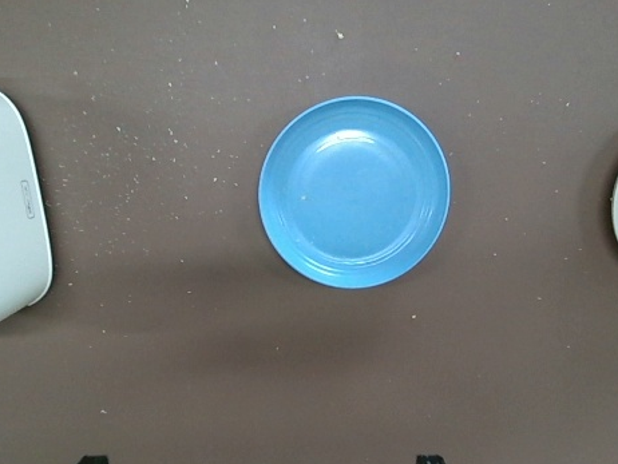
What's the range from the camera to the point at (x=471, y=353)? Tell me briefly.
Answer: Seen from the camera, the point at (x=471, y=353) lies at a depth of 0.606 meters.
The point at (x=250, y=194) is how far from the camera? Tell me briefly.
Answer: In this image, the depth of the point at (x=250, y=194) is roughly 0.562 meters.
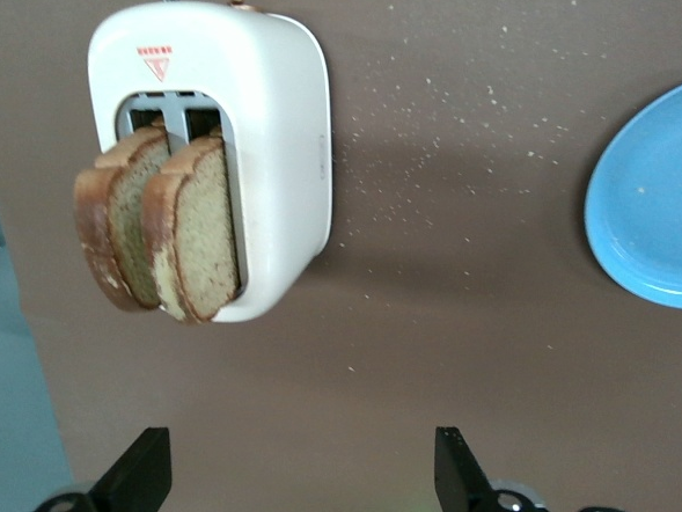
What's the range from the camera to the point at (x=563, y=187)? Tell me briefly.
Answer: Seen from the camera, the point at (x=563, y=187) lies at a depth of 0.407 meters.
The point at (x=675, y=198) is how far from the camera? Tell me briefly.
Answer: In this image, the depth of the point at (x=675, y=198) is roughly 0.384 meters.
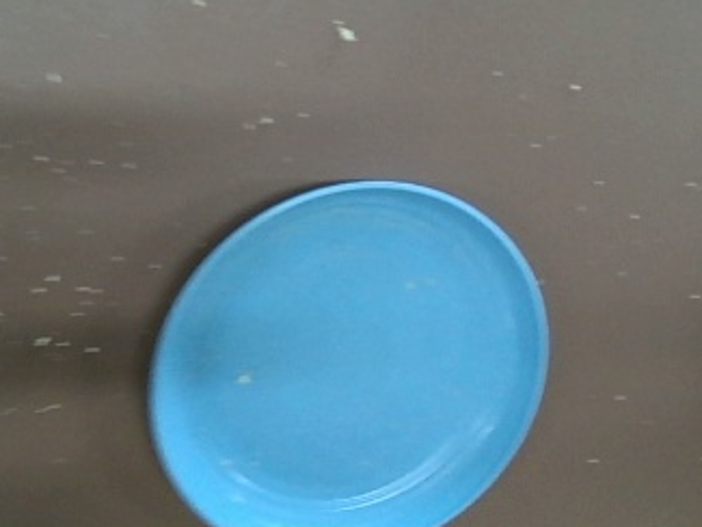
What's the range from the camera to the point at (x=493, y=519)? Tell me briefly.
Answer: Seen from the camera, the point at (x=493, y=519) lies at a depth of 0.492 meters.
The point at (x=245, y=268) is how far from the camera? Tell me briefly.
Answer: In this image, the depth of the point at (x=245, y=268) is roughly 0.381 meters.
